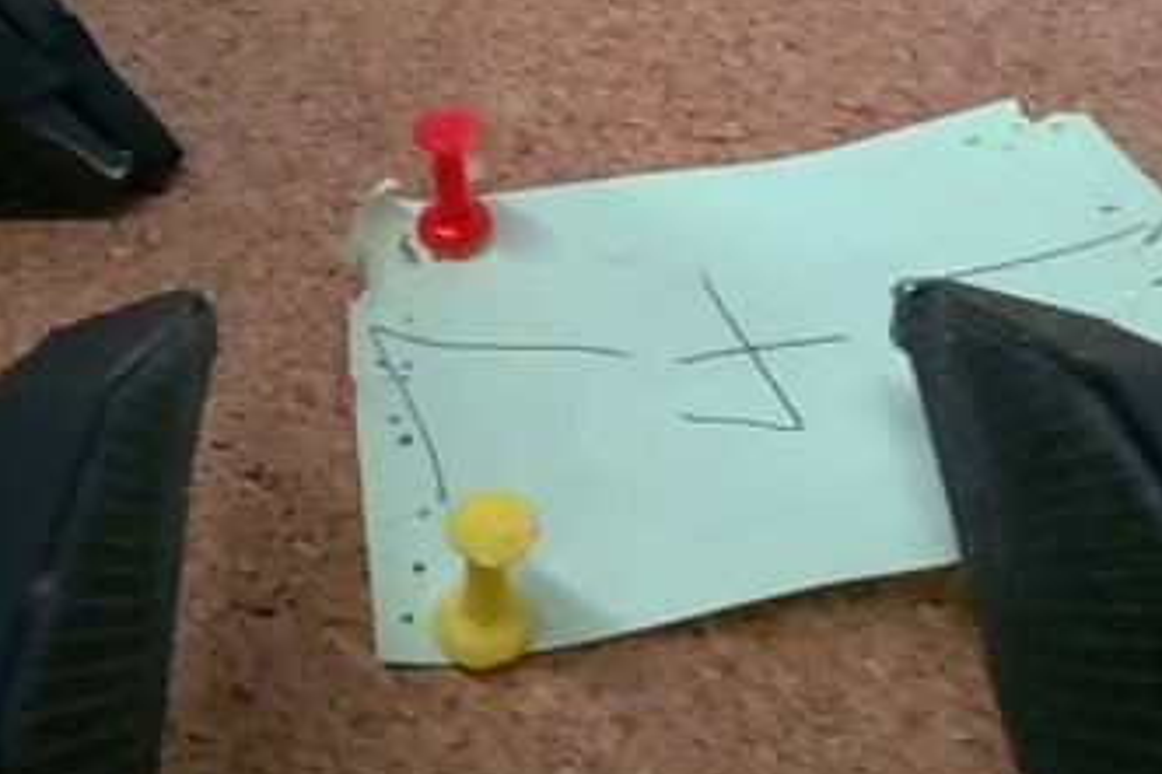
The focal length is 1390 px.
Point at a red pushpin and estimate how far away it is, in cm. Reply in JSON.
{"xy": [449, 180], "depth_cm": 13.3}
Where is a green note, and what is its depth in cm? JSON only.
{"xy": [824, 387], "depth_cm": 12.3}
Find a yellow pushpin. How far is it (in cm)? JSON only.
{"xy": [491, 572], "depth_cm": 10.0}
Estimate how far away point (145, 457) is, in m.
0.090
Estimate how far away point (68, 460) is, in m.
0.079
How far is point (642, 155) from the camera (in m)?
0.146
